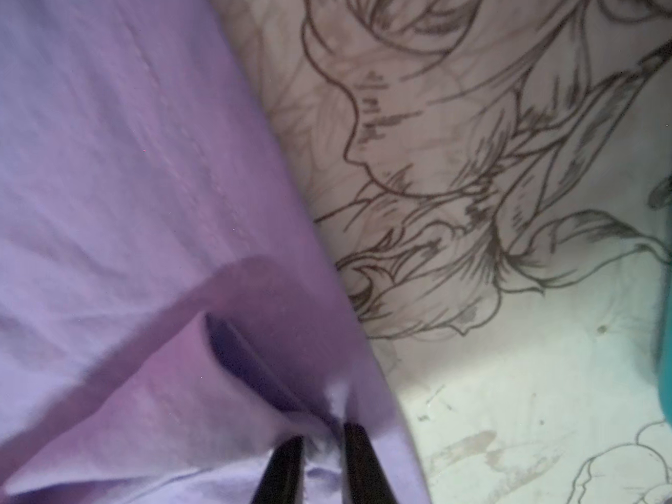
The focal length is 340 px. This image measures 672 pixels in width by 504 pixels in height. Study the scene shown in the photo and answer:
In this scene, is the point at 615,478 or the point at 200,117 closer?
the point at 200,117

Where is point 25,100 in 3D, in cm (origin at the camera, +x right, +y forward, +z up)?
(-5.6, 6.0, 2.5)

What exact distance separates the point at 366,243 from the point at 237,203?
30 mm

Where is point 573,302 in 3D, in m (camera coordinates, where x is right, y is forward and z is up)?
(0.060, 0.090, -0.012)

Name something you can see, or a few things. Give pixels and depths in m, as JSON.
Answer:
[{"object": "lavender cloth", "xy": [26, 161], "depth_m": 0.063}]

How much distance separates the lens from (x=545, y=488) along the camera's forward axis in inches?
4.68

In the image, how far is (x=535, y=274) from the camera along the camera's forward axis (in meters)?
0.086

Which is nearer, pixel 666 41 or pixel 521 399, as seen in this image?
pixel 666 41

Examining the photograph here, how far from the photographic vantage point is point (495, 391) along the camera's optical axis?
0.100 metres

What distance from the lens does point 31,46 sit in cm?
5.7

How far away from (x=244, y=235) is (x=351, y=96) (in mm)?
35

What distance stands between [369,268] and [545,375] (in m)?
0.061

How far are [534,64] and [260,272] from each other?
68mm

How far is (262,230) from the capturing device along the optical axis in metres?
0.075

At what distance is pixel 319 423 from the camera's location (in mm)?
95

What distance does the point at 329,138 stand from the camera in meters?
0.070

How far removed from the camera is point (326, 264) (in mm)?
80

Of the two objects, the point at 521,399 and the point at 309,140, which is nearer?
the point at 309,140
